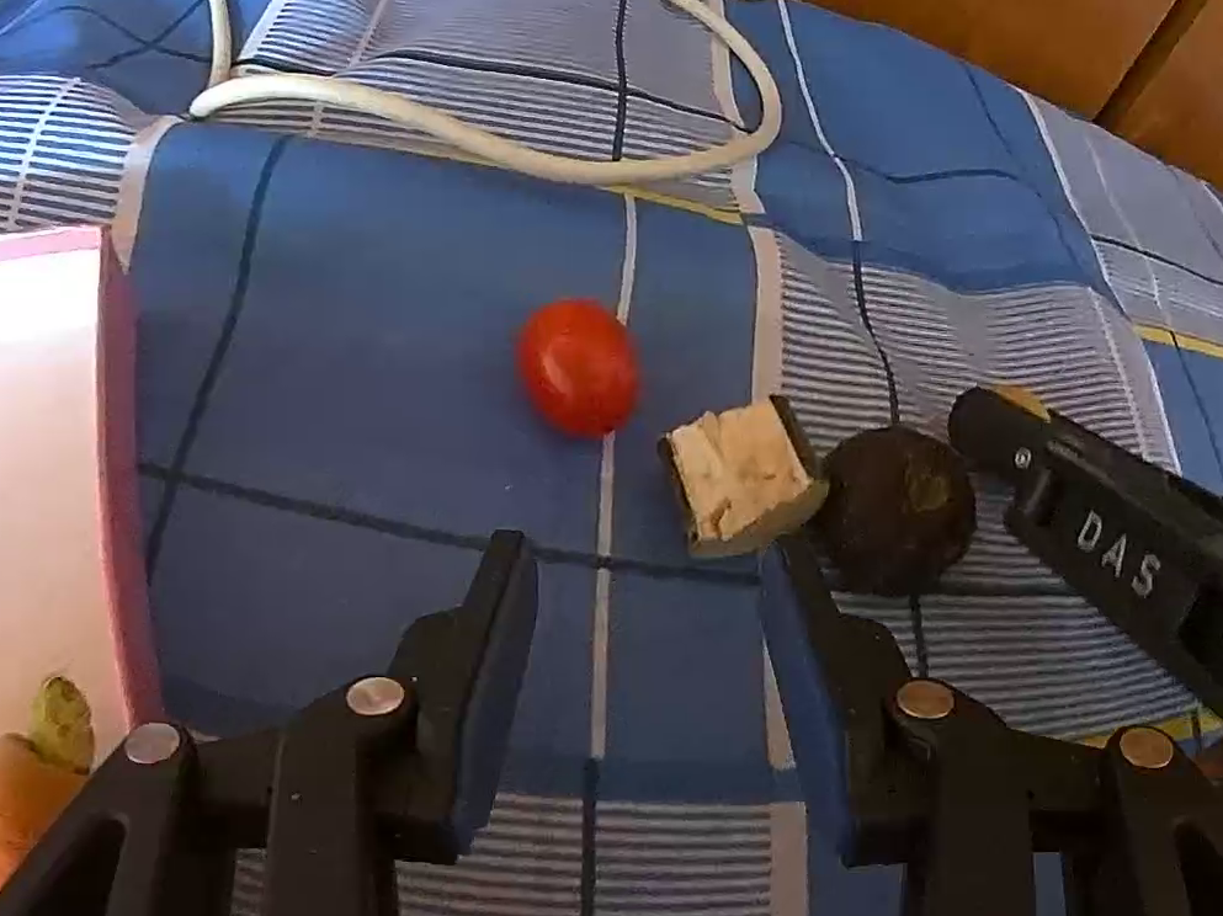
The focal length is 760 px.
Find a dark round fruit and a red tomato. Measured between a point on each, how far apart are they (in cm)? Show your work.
Dark round fruit: at (894, 520), depth ≈ 15.8 cm
Red tomato: at (579, 365), depth ≈ 16.1 cm
Gap across the image ≈ 7.7 cm
Depth gap = 16.1 - 15.8 = 0.3 cm
Straight-line distance = √(gap across the image² + depth gap²) = √(7.7² + 0.3²) = 7.7 cm
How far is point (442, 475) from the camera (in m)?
0.156
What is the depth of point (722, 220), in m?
0.213
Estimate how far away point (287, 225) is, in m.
0.167
